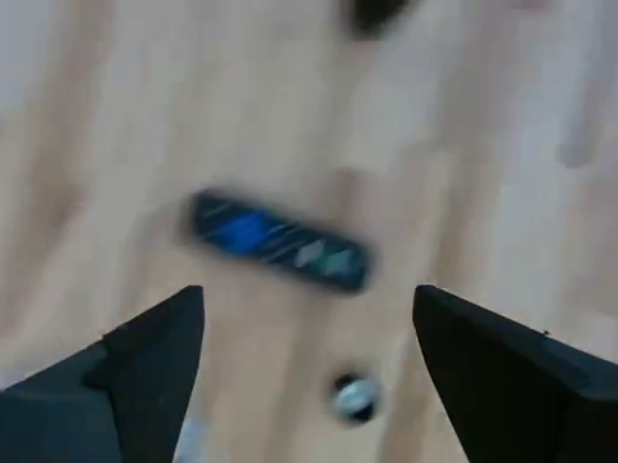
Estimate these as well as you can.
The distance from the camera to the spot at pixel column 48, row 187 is 295 millimetres.
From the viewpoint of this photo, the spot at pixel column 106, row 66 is 303 millimetres away.
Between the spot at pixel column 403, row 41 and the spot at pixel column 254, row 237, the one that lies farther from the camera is the spot at pixel column 403, row 41.
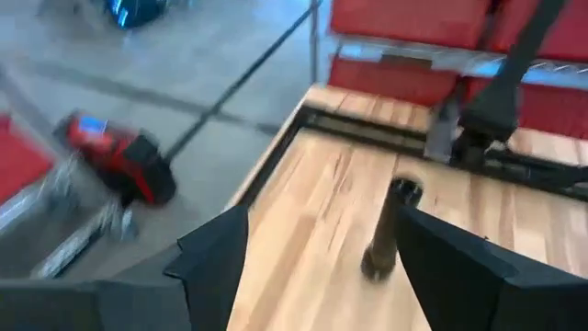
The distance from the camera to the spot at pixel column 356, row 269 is 472 millimetres.
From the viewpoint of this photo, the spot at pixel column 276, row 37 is 2605 millimetres away.
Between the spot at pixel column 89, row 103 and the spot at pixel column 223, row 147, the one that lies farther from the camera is the spot at pixel column 89, row 103.
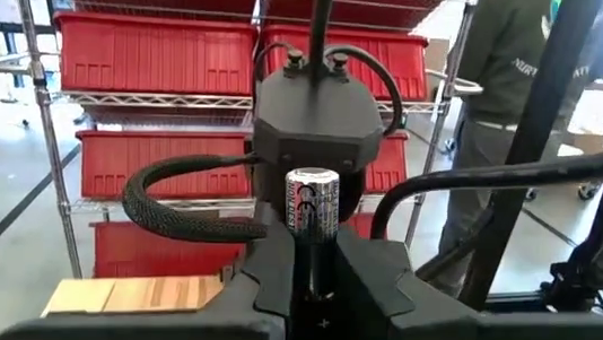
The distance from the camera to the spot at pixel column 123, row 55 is 872 millimetres.
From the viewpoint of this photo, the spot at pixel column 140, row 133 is 1060 millimetres away.
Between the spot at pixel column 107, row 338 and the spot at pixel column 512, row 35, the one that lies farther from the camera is the spot at pixel column 512, row 35.
